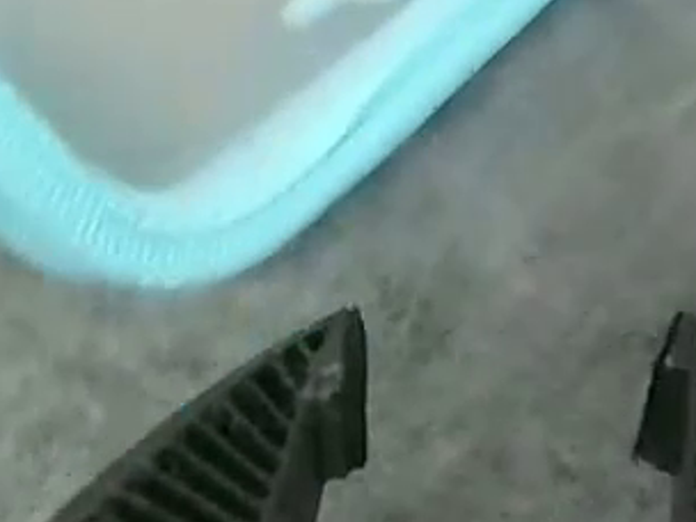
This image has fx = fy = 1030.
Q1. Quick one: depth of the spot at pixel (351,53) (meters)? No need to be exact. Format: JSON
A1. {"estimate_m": 0.17}

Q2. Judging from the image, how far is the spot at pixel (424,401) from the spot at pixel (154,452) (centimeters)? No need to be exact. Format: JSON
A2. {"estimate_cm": 7}

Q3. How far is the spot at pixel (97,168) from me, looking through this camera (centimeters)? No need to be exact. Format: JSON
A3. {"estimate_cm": 17}

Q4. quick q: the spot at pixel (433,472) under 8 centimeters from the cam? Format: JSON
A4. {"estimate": false}

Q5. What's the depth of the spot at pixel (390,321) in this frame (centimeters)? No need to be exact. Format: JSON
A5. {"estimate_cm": 17}

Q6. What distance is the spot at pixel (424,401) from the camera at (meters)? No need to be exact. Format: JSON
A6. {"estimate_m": 0.17}

